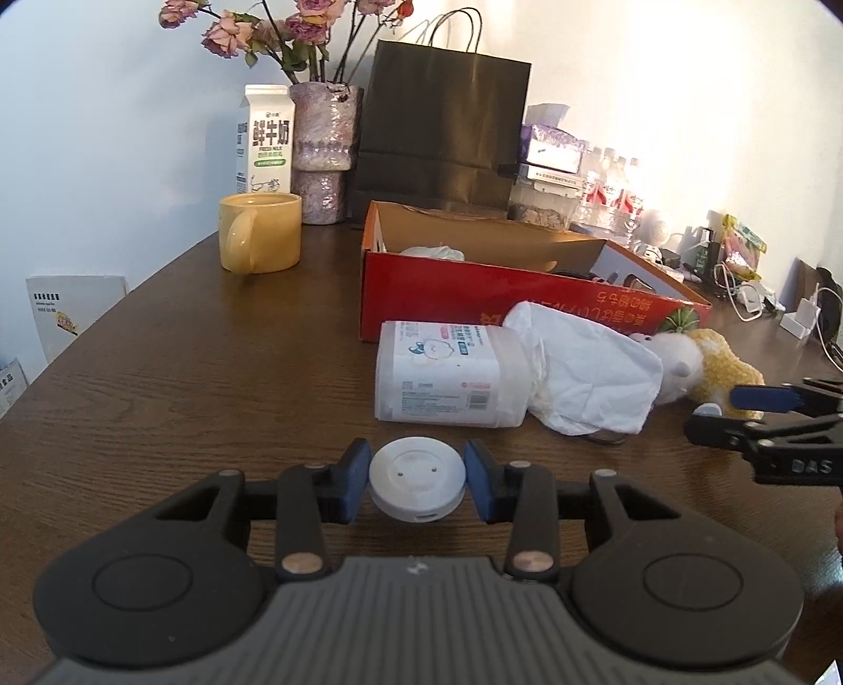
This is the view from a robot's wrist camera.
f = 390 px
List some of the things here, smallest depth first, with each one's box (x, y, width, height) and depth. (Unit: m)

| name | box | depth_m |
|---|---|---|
| white plastic jar | [375, 321, 157, 106] | 0.201 |
| white tissue | [503, 302, 159, 133] | 0.234 |
| plush toy | [630, 332, 73, 73] | 0.243 |
| plush toy | [683, 329, 81, 90] | 0.243 |
| white tissue | [400, 246, 65, 15] | 0.328 |
| yellow mug | [218, 193, 84, 82] | 0.368 |
| pink flower | [285, 14, 42, 31] | 0.394 |
| milk carton | [236, 85, 59, 108] | 0.473 |
| red cardboard box | [360, 201, 351, 140] | 0.503 |
| purple tissue box | [519, 124, 63, 50] | 0.544 |
| black paper bag | [350, 41, 181, 179] | 0.551 |
| plastic bottle | [581, 146, 22, 56] | 0.658 |
| plastic bottle | [623, 158, 22, 61] | 0.676 |

